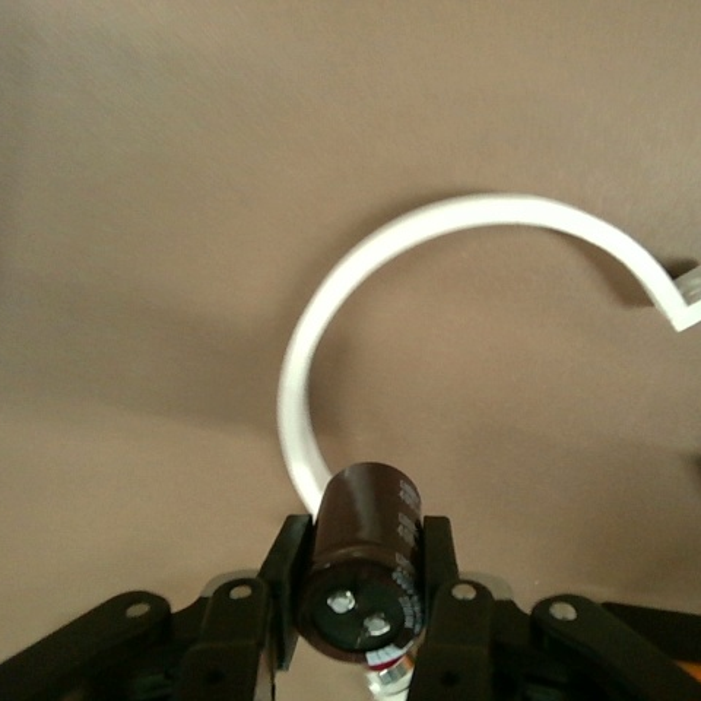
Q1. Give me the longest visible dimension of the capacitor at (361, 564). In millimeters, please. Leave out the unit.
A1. 50

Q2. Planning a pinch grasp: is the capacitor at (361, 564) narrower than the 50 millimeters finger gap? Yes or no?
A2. Yes

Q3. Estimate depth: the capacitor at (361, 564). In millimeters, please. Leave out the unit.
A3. 122

